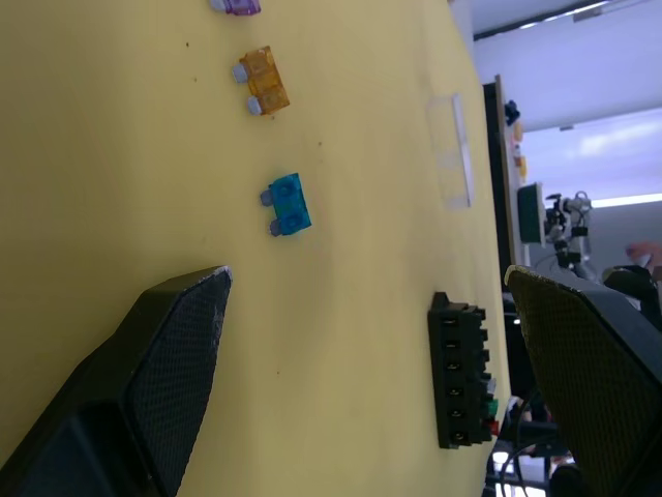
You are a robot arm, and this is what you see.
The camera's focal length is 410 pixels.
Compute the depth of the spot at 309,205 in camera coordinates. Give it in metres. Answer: about 0.142 m
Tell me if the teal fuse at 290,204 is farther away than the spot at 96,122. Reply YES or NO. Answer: YES
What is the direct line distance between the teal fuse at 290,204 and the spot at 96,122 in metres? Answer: about 0.060 m
